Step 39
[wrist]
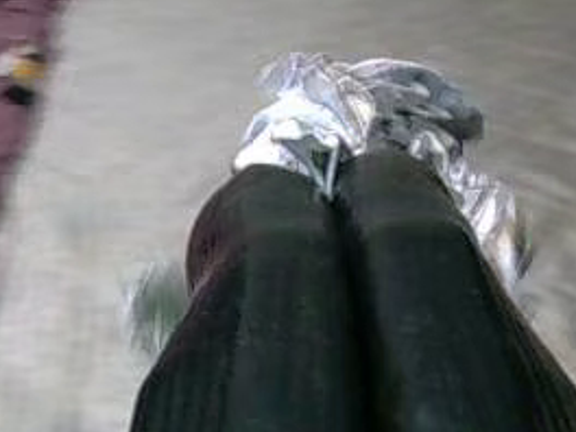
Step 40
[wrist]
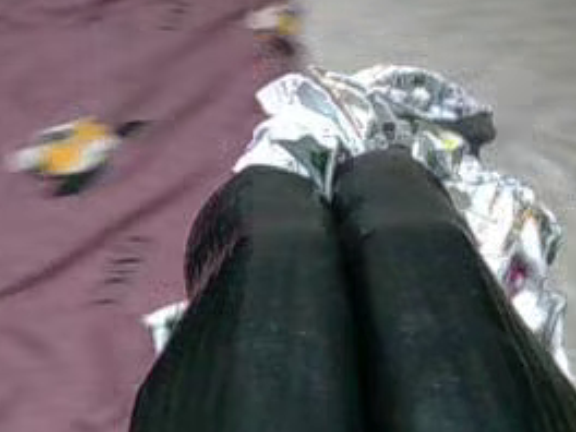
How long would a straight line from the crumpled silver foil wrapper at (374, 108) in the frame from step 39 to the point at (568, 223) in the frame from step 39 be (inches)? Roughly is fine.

26 inches

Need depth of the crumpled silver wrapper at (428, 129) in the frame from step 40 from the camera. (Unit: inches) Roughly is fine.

5 inches

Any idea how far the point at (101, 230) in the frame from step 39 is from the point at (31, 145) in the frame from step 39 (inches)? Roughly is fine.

7 inches

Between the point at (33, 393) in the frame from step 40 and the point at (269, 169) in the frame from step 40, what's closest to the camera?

the point at (269, 169) in the frame from step 40

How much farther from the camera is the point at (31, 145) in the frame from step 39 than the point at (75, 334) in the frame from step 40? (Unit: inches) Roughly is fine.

11 inches

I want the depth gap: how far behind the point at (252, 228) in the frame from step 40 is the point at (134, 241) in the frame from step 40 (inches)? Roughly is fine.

24 inches

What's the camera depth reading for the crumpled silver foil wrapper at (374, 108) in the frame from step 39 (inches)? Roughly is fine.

4 inches

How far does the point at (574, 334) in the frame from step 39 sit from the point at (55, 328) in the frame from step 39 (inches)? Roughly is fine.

15 inches

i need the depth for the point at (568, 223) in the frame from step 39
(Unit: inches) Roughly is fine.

29 inches

